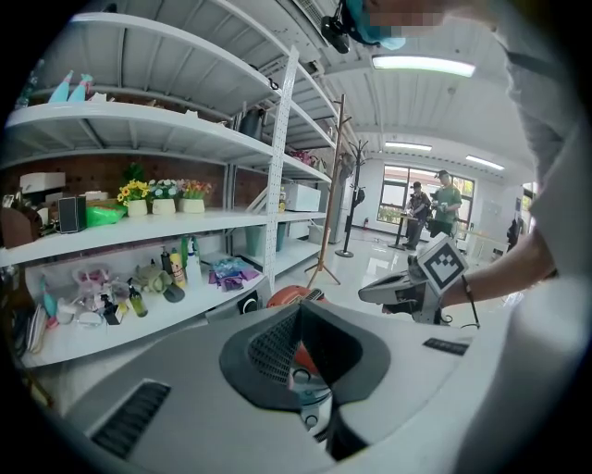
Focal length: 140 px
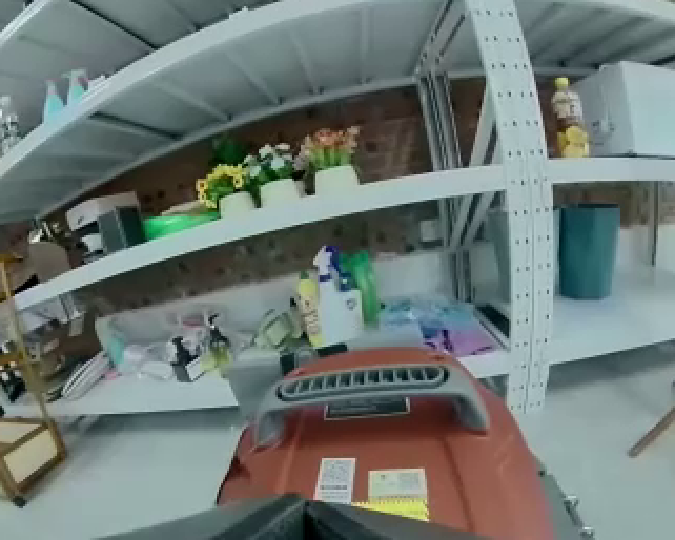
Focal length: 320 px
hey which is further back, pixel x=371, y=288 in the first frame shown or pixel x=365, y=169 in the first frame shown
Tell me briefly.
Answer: Pixel x=365, y=169 in the first frame shown is more distant.
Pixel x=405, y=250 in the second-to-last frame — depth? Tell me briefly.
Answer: That's 281 cm.
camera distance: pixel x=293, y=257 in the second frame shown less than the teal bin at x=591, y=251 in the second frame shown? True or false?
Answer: false
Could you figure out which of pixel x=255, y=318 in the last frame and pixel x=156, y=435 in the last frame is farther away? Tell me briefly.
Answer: My answer is pixel x=255, y=318 in the last frame.
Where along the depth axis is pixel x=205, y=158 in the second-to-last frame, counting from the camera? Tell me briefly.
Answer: Approximately 91 cm.
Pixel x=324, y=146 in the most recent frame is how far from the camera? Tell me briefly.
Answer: It's roughly 86 cm from the lens.
